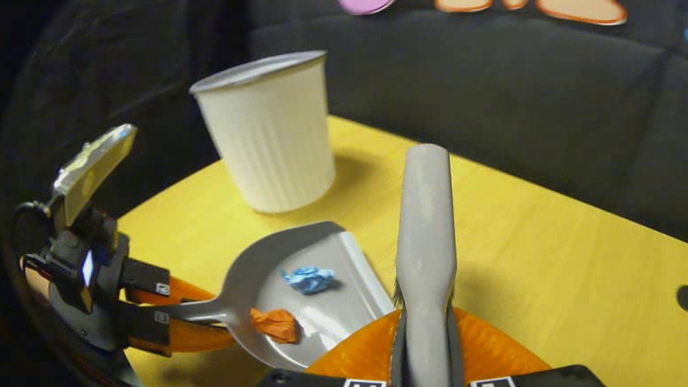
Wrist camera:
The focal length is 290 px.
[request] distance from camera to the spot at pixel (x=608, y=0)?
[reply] 16.7 centimetres.
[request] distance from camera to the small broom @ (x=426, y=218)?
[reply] 14.2 centimetres.
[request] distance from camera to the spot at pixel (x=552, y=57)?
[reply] 29.9 centimetres.
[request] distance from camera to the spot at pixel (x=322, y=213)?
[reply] 42.1 centimetres.
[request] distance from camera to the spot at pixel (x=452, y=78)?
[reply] 45.4 centimetres.
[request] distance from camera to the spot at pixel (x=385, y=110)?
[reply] 62.0 centimetres.
